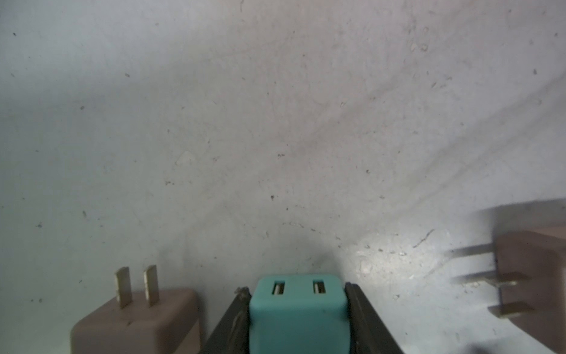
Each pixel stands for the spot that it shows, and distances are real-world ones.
**Distance of the spot at (530, 235) relative to the spot at (367, 334)? Tell me briefly.**
Close to 9 centimeters.

**The spot at (432, 46) — depth? Tell me briefly.**
About 9 centimeters.

**Depth to the spot at (60, 287), please. Tell me briefly.**
I'd say 11 centimeters.

**Work out whether the spot at (347, 75) or the spot at (367, 334) is the more distant one. Tell me briefly.**
Farther: the spot at (347, 75)

